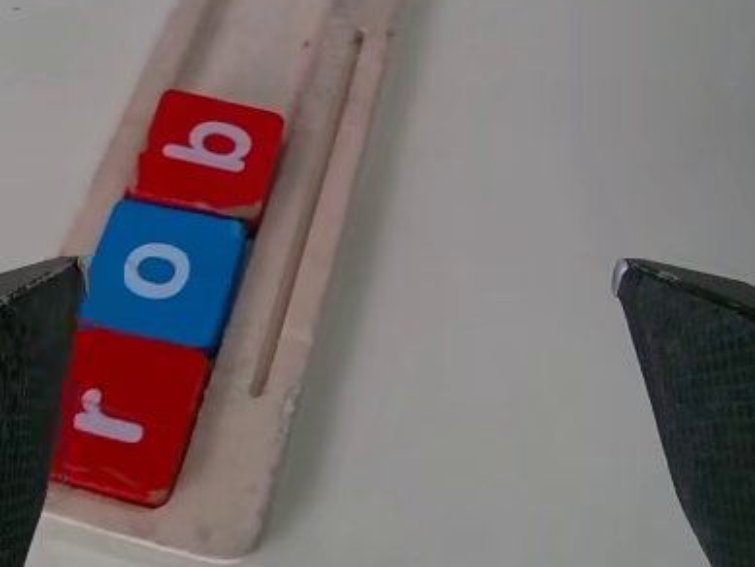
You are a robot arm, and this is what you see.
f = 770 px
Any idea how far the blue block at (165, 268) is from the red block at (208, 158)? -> Roughly 1.1 inches
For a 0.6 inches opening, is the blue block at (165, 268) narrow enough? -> No
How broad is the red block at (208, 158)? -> Roughly 1.2 inches
